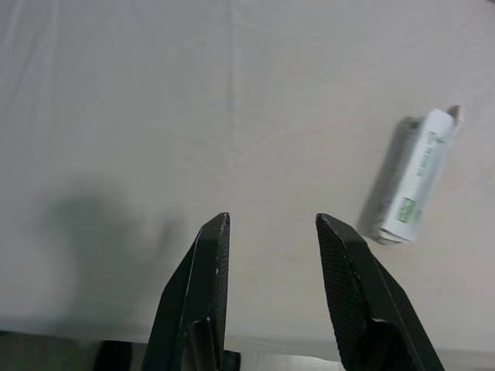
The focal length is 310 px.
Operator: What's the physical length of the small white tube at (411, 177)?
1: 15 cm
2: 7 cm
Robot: 1
